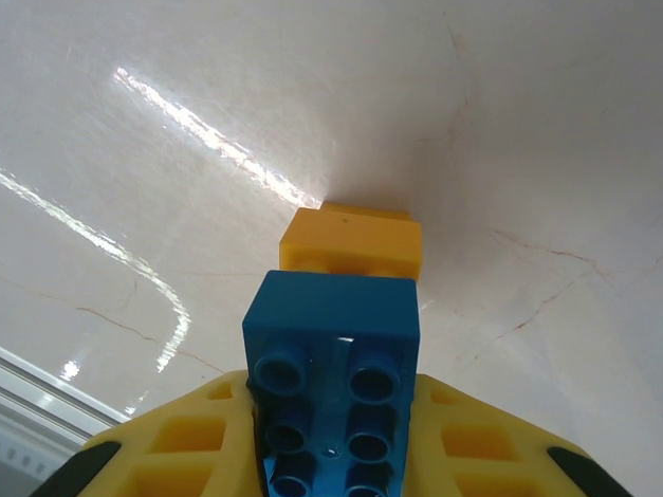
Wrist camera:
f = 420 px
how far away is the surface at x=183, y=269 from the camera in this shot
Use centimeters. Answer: 18 cm
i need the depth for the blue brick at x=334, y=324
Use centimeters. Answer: 7 cm
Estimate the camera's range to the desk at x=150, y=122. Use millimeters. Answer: 144 mm
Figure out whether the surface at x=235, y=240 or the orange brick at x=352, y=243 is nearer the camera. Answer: The orange brick at x=352, y=243
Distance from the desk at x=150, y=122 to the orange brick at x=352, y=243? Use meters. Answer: 0.09 m
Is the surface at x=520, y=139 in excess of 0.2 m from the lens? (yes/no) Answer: No
